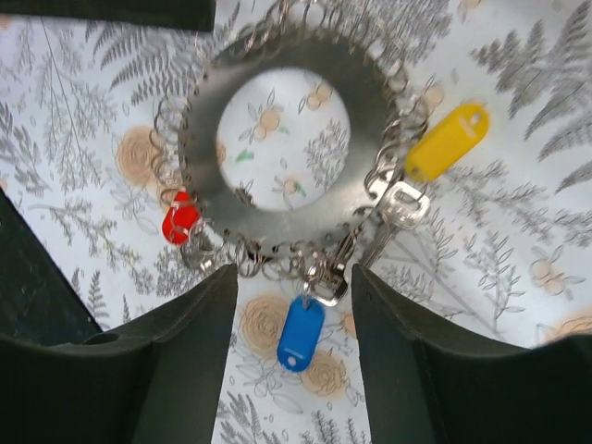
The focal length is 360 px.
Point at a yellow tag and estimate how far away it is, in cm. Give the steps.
Pixel: (455, 136)
Edge pixels: (410, 176), (484, 109)
Size in the image = √((484 − 410)² + (176 − 109)²) = 100 px
True size ≈ 4.9 cm
Depth = focal length × true size ÷ size in the image = 360 × 4.9 ÷ 100 = 17.6 cm
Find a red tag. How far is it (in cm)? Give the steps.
Pixel: (181, 216)
Edge pixels: (170, 241), (191, 199)
Size in the image = √((191 − 170)² + (241 − 199)²) = 47 px
True size ≈ 3.2 cm
Depth = focal length × true size ÷ size in the image = 360 × 3.2 ÷ 47 = 24.5 cm
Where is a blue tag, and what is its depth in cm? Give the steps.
Pixel: (302, 326)
Edge pixels: (289, 370), (311, 298)
Size in the image = √((311 − 289)² + (370 − 298)²) = 75 px
True size ≈ 4.6 cm
Depth = focal length × true size ÷ size in the image = 360 × 4.6 ÷ 75 = 22.1 cm
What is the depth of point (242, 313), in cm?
23.3
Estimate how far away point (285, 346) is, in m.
0.218
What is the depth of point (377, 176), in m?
0.204
